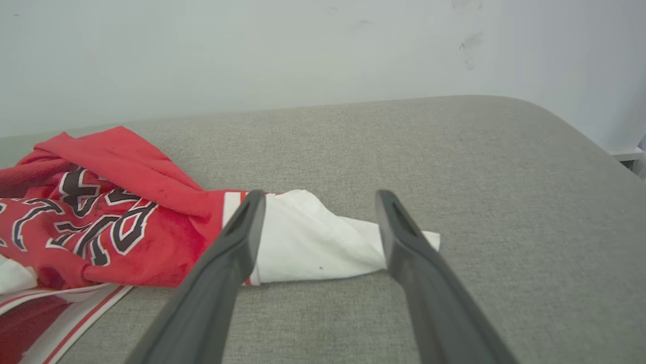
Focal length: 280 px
Is the surface at (314, 175) more remote from the camera than the surface at (278, 315)?
=> Yes
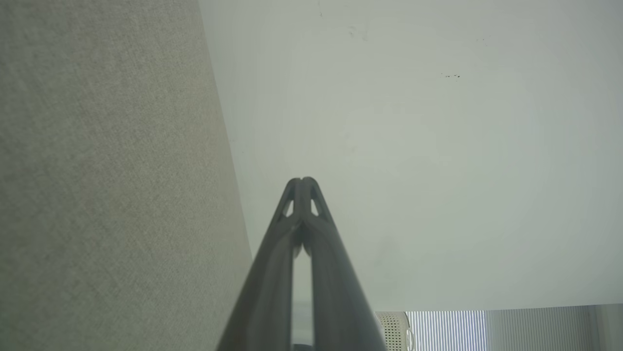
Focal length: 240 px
Is the surface at (499, 86) more remote from the camera than the surface at (188, 158)?
=> Yes
